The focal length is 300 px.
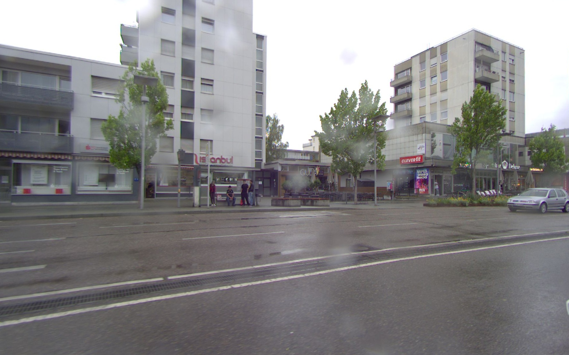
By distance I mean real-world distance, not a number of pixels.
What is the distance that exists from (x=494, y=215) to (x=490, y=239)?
7143mm

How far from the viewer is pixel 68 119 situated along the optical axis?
20325mm

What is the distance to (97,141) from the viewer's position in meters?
20.3

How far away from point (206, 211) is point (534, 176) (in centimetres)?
4934

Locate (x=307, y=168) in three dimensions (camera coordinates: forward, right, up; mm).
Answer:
(36720, 2759, 1087)

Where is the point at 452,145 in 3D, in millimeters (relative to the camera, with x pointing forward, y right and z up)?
(30967, 17232, 3194)

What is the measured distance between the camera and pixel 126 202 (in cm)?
2069

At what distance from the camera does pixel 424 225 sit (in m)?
10.3

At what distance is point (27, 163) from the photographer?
1939 centimetres

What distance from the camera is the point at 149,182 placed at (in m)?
32.5

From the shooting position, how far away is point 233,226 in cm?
1000

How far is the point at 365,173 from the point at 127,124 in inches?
1277

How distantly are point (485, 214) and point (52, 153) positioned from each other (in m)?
24.7

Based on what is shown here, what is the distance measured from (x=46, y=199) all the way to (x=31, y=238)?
46.6 feet

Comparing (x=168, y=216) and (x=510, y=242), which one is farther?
(x=168, y=216)

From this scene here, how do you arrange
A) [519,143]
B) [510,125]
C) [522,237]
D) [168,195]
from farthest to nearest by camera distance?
[510,125], [519,143], [168,195], [522,237]

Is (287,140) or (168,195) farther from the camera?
(287,140)

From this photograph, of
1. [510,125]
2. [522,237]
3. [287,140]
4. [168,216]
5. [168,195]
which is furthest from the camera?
[287,140]

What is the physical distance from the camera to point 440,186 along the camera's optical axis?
3416cm

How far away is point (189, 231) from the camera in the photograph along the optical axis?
28.8 feet

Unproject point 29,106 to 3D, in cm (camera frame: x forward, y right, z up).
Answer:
(1901, -1581, 424)

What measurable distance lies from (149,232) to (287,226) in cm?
415

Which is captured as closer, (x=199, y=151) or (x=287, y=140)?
(x=199, y=151)
